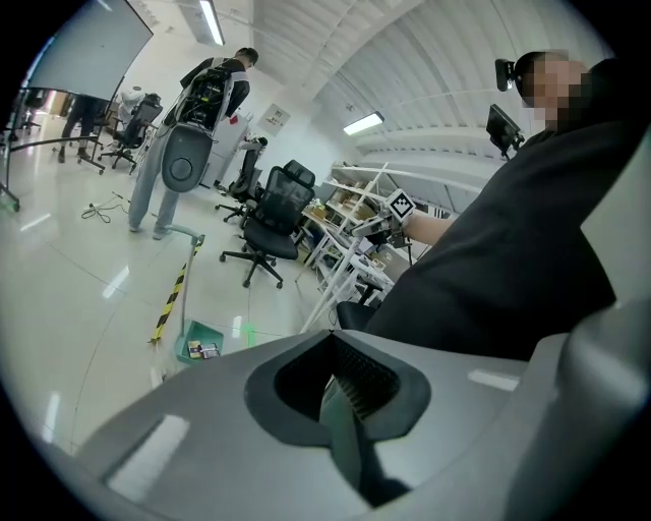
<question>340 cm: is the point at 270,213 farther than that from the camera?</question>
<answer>no</answer>
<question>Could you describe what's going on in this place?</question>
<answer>This is a bright indoor workspace with a shiny tiled floor, black office chairs and white shelving full of items. A person in black stands close by on the right wearing head-mounted gear and holding a device with a black-and-white square marker. Farther back, another person faces away and wears a bulky pack on their back.</answer>
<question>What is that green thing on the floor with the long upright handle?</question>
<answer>It's a dustpan with a long handle.</answer>
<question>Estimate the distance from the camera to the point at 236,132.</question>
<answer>213 cm</answer>
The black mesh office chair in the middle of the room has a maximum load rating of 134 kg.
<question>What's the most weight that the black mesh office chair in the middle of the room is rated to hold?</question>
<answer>It's rated to hold up to 134 kg.</answer>
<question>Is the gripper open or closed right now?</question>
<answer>I can't tell for sure, because the gripper's jaws aren't clearly visible in this view.</answer>
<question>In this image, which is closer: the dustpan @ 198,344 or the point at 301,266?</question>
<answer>the dustpan @ 198,344</answer>
